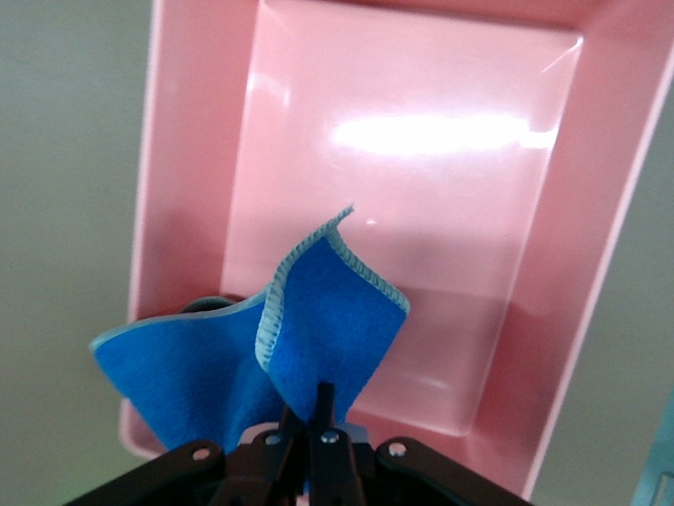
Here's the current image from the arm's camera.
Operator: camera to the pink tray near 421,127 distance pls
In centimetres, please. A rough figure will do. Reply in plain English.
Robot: The estimated depth of the pink tray near 421,127 from the camera is 28 cm.
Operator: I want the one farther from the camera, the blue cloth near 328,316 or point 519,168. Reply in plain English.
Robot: Of the blue cloth near 328,316 and point 519,168, the more remote from the camera is point 519,168.
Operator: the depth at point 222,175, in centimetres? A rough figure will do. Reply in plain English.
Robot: The distance between the lens and point 222,175 is 30 cm.
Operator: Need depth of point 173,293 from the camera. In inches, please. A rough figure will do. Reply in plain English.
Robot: From where the picture was taken, point 173,293 is about 11 in away.
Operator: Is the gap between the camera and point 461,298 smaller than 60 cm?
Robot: yes
